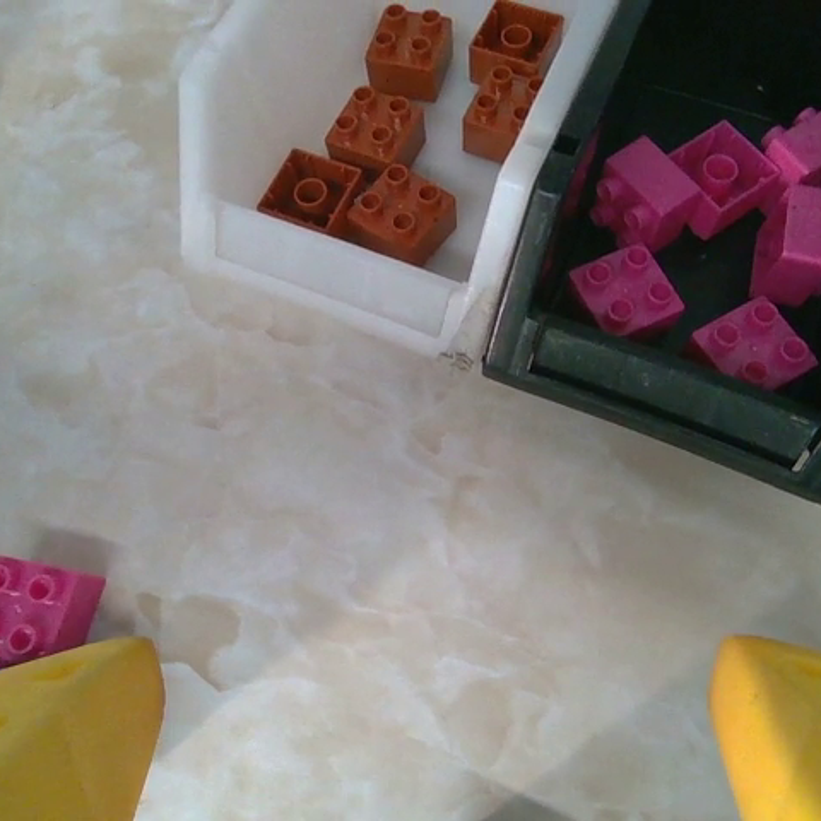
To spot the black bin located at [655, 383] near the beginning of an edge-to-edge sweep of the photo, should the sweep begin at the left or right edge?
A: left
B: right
B: right
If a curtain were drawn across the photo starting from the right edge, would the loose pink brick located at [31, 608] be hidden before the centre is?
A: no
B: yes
A: no
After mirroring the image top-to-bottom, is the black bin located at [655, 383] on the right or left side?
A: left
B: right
B: right
